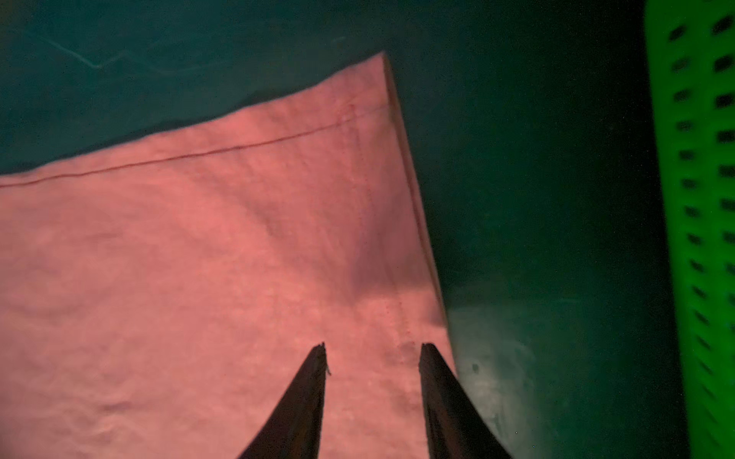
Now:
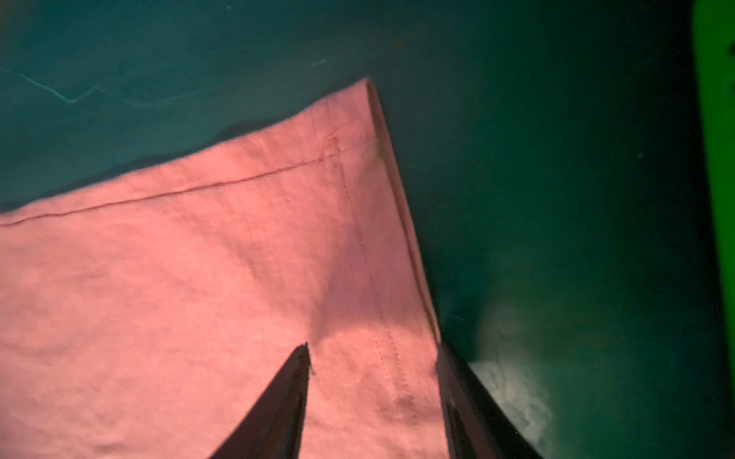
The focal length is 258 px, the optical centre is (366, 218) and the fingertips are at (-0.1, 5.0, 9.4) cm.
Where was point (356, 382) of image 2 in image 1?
[362, 331]
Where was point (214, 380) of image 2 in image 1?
[225, 335]
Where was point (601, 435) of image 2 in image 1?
[575, 374]
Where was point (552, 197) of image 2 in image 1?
[538, 163]
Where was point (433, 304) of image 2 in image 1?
[434, 258]
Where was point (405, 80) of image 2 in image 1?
[415, 57]
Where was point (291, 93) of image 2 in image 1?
[313, 64]
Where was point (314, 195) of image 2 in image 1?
[330, 157]
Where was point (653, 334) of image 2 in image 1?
[617, 285]
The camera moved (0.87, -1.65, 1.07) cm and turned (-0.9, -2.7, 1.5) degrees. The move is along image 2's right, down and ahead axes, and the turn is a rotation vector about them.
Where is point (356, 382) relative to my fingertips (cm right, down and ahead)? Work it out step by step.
Same point in image 1: (362, 331)
Lens distortion: small
With the camera's turn undone = (362, 331) rotated by (0.9, 2.7, -1.5) degrees = (377, 326)
Disparity in y = 326 − 382 = -56 px
Pixels from centre = 326 − 218 = 108 px
Depth = (focal length × move down − pixels from centre × move ahead) / disparity = (258 × (-1.65) − 108 × 1.07) / (-56) = (-425.7 − 115.56) / (-56) = -541.26 / (-56) = 9.7 cm
Right of the camera ≈ -0.4 cm
Down from the camera ≈ 5.8 cm
Offset = (right, down, depth) − fingertips = (-0.4, 5.8, 9.7) − (-0.1, 5.0, 9.4) = (-0.3, 0.8, 0.3) cm
Is that point where the fingertips would close? yes
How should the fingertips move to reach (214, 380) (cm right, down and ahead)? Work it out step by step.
Same point in image 1: (225, 335)
Lens distortion: small
With the camera's turn undone = (225, 335) rotated by (0.9, 2.7, -1.5) degrees = (244, 331)
Disparity in y = 331 − 380 = -49 px
Pixels from centre = 331 − 218 = 113 px
Depth = (focal length × move down − pixels from centre × move ahead) / disparity = (258 × (-1.65) − 113 × 1.07) / (-49) = (-425.7 − 120.91) / (-49) = -546.61 / (-49) = 11.2 cm
Right of the camera ≈ -6.6 cm
Down from the camera ≈ 6.6 cm
Offset = (right, down, depth) − fingertips = (-6.6, 6.6, 11.2) − (-0.1, 5.0, 9.4) = (-6.5, 1.6, 1.8) cm
Is that point where the fingertips would close? no
